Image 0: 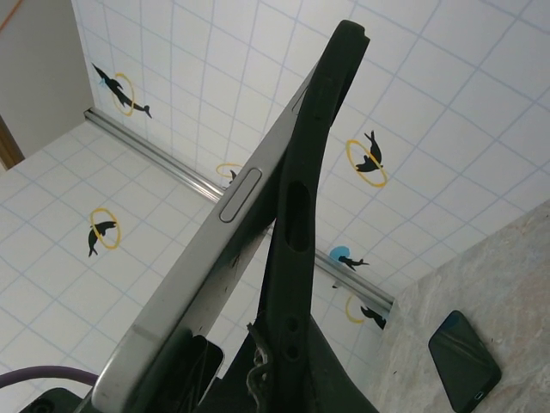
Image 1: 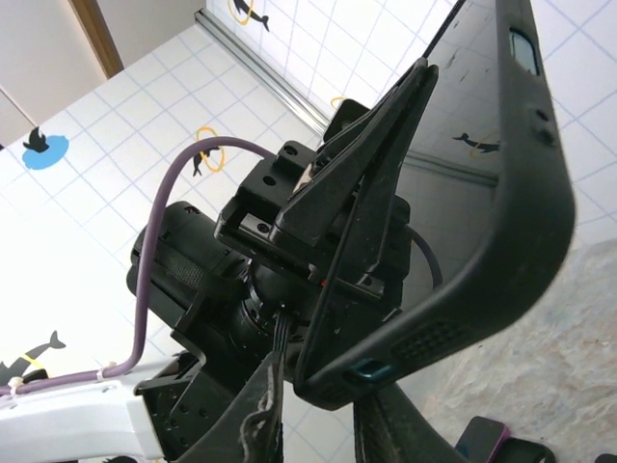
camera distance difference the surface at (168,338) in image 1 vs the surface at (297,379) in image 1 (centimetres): 62
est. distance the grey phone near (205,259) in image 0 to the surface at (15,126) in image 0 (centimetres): 239
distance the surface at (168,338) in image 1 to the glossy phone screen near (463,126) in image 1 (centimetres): 74
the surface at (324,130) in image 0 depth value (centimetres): 10
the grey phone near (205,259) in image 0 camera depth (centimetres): 9
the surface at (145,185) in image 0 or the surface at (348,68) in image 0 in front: surface at (348,68) in image 0
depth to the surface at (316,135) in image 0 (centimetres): 10
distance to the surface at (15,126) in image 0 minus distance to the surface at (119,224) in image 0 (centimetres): 111
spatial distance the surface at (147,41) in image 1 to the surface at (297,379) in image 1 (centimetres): 261
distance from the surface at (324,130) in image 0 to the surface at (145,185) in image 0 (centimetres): 84
